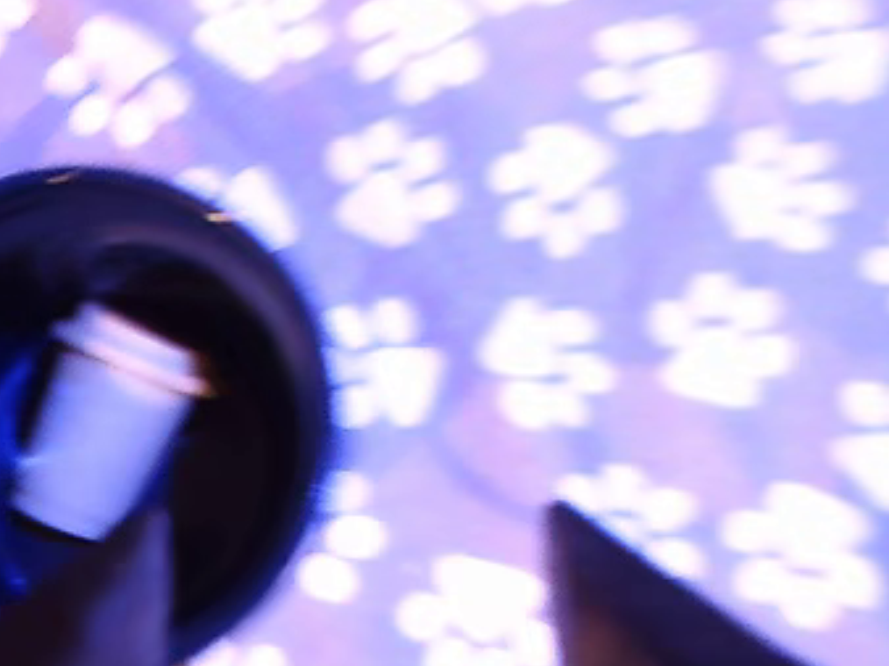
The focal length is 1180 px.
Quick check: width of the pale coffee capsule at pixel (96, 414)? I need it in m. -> ~0.025m
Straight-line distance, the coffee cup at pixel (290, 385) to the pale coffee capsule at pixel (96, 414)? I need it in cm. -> ~4.4cm
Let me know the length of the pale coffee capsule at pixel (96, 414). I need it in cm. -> ~3.9cm
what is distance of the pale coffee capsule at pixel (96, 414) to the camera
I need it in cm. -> ~21.3cm
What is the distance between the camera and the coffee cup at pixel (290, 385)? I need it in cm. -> ~18.7cm
